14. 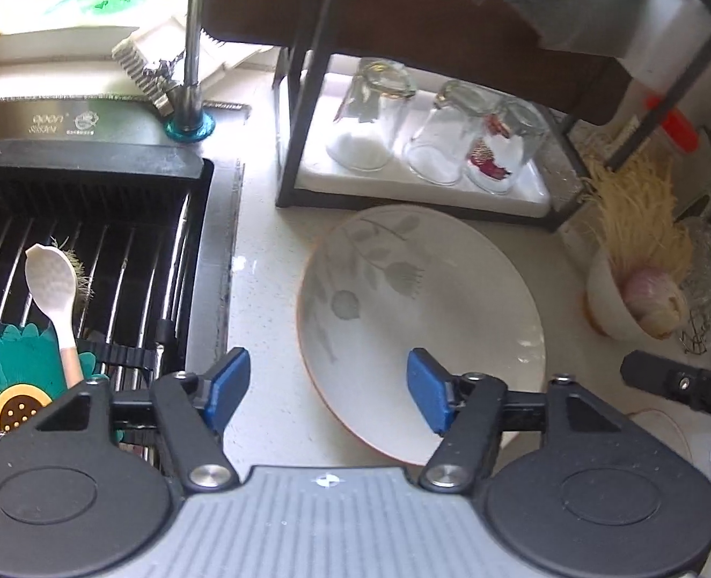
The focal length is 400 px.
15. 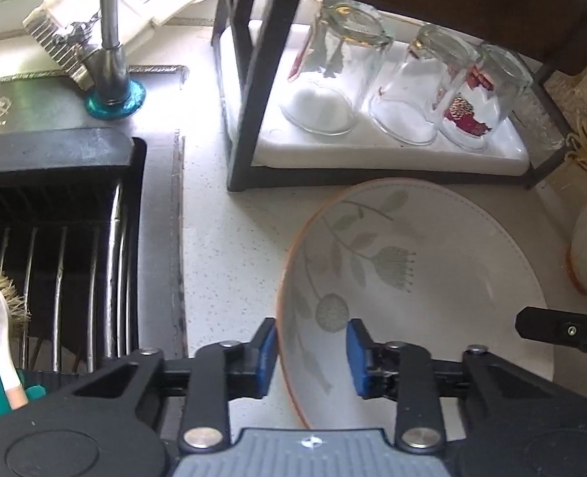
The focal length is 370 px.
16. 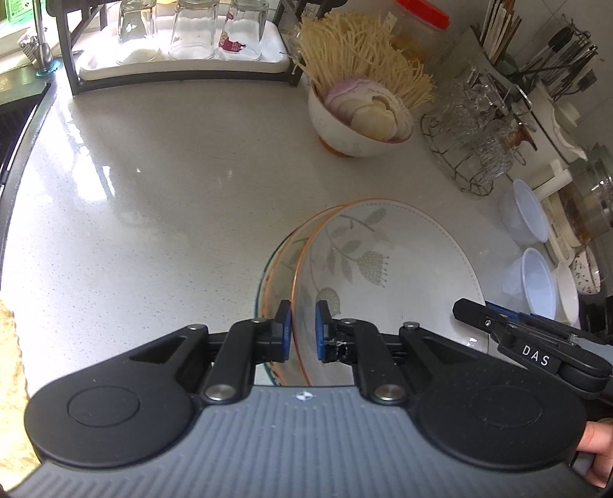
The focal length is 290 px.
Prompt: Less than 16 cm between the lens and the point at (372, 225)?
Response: no

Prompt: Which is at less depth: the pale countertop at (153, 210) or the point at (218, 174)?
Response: the pale countertop at (153, 210)

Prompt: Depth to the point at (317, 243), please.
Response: 18.7 cm

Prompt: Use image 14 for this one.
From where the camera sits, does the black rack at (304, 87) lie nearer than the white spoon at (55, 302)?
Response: yes

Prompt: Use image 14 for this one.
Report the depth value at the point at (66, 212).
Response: 29.1 cm

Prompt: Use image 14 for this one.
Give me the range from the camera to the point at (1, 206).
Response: 26.3 cm

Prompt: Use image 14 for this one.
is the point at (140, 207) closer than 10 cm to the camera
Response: no

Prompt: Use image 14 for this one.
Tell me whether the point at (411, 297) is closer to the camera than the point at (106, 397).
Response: no

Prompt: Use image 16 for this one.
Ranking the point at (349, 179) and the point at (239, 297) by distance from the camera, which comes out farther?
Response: the point at (349, 179)

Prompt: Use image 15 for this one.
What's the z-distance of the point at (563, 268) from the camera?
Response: 28.3 cm

